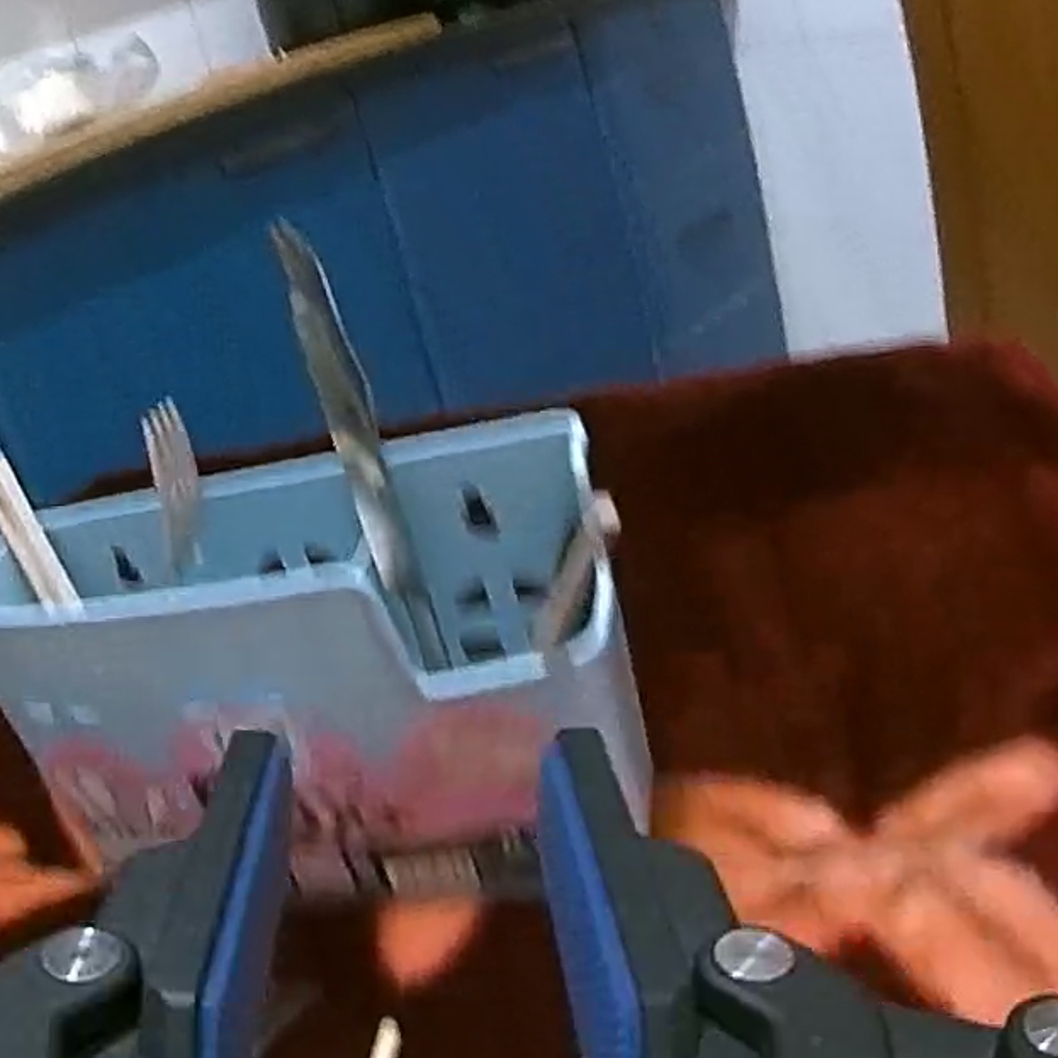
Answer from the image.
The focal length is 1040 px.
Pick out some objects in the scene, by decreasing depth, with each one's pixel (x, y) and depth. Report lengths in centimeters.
blue wall cabinet: [512, 225]; 117.9 cm
metal fork: [168, 449]; 29.6 cm
metal knife: [332, 364]; 28.8 cm

